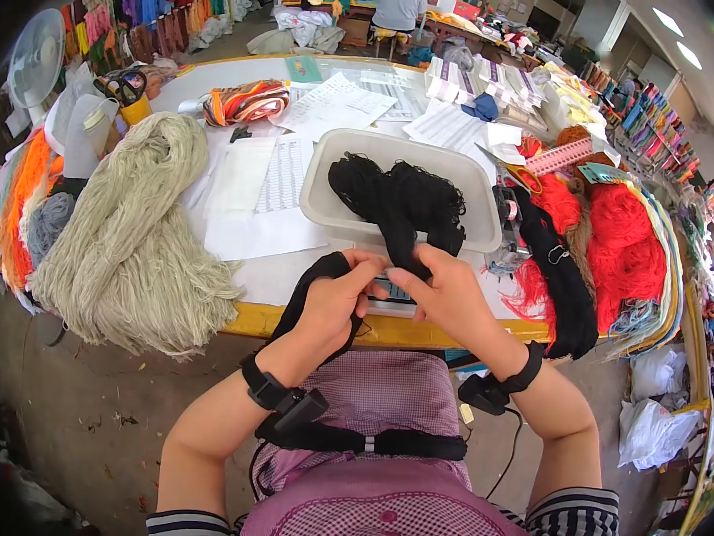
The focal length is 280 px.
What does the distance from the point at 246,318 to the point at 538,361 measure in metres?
0.372

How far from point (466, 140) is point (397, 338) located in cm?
53.6

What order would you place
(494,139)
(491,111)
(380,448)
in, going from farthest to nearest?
(491,111), (494,139), (380,448)

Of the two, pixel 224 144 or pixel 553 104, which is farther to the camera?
pixel 553 104

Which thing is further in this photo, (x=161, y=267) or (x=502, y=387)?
(x=161, y=267)

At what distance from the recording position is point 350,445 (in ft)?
1.275

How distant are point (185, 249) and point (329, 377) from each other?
1.233 feet

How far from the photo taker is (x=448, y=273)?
10.50 inches

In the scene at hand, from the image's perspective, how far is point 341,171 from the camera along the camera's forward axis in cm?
42.0

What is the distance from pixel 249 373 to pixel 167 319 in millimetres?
175

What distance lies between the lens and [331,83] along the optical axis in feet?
2.110

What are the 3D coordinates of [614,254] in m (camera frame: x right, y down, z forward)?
(0.519, -0.028, 0.372)

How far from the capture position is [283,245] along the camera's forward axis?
1.375 feet

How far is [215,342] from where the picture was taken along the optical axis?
878 millimetres

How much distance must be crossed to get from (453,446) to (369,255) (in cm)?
40.3

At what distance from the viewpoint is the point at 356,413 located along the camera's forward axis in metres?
0.526

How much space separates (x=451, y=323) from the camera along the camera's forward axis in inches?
10.28

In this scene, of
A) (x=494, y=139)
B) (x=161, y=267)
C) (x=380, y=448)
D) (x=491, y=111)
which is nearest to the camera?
(x=161, y=267)

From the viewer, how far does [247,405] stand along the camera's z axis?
0.249m

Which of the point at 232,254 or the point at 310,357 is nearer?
the point at 310,357

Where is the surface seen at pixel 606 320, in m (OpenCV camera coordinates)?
(0.538, 0.114, 0.402)

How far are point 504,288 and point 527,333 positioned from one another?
0.092 m

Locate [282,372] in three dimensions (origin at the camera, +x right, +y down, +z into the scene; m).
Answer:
(-0.077, 0.107, 0.263)
